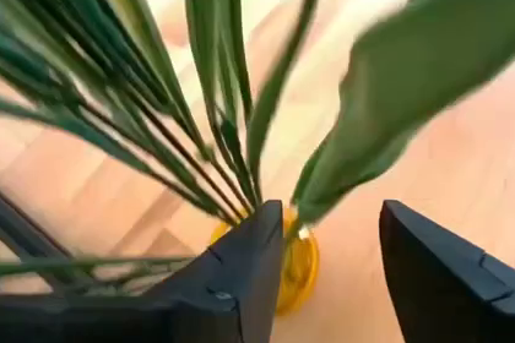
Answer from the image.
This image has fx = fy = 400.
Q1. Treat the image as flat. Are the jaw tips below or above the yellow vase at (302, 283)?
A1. above

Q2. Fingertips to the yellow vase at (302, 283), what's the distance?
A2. 7.8 in

